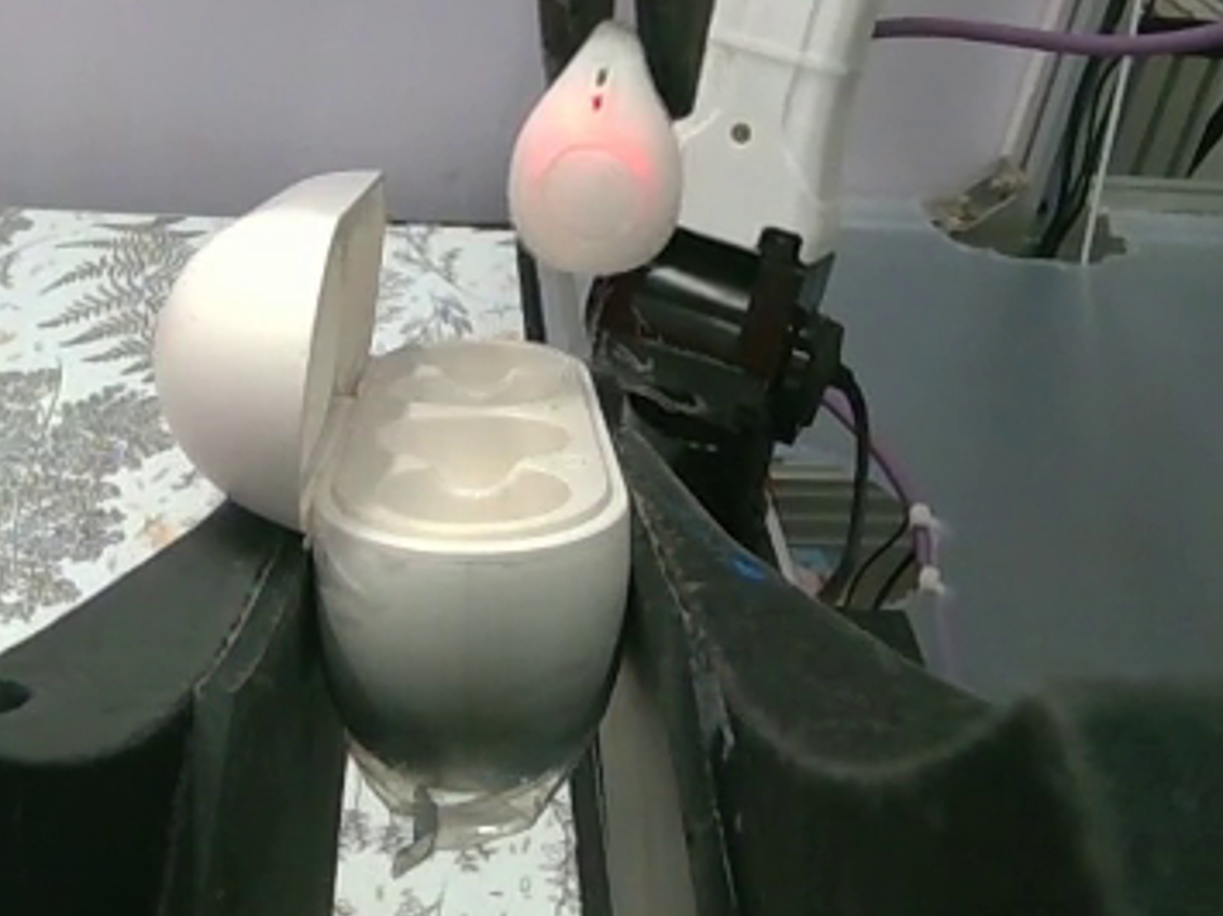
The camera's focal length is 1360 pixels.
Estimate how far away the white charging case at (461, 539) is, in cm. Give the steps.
True span ≈ 4.8 cm
Edge pixels: (261, 206), (584, 744)
Span in the image = √((584 - 261)² + (744 - 206)²) = 628 px
Depth = focal length × true span / span in the image = 1360 × 4.8 / 628 = 10.4 cm
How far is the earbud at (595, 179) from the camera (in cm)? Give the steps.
True span ≈ 2.2 cm
Edge pixels: (595, 36), (595, 273)
Span in the image = 273 - 36 = 237 px
Depth = focal length × true span / span in the image = 1360 × 2.2 / 237 = 12.6 cm
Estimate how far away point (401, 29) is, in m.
0.739
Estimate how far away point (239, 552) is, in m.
0.103
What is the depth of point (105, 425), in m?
0.589
